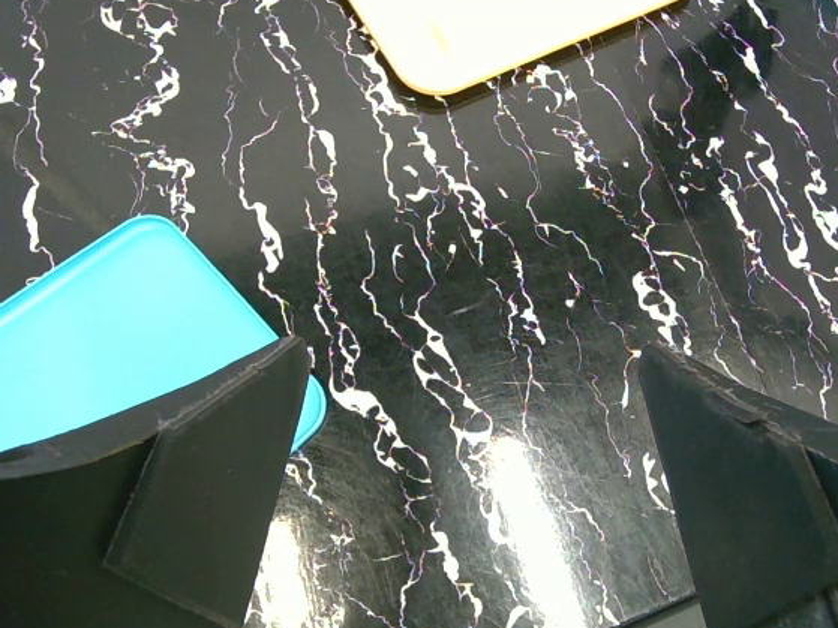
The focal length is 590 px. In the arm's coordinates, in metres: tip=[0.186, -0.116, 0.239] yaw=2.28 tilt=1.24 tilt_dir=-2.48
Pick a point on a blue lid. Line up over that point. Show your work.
Blue lid: at (135, 319)
Spot straight below the gripper: (430, 447)
Error right in the picture ≈ -0.188 m
Error up in the picture ≈ 0.073 m
Picture right, in the arm's axes = (cos(yaw), sin(yaw)) = (cos(2.28), sin(2.28)) = (-0.651, 0.759)
Picture up, in the arm's axes = (-sin(yaw), cos(yaw)) = (-0.759, -0.651)
Move = error right · picture right + error up · picture up = -0.188 · (-0.651, 0.759) + 0.073 · (-0.759, -0.651) = (0.067, -0.190) m
Target = tip + move = (0.186, -0.116) + (0.067, -0.190) = (0.253, -0.306) m
Length of the move = √(0.067² + (-0.190)²) = 0.201 m
Lined up before moving (within 0.02 m)? 0.201 ≥ 0.02, so no
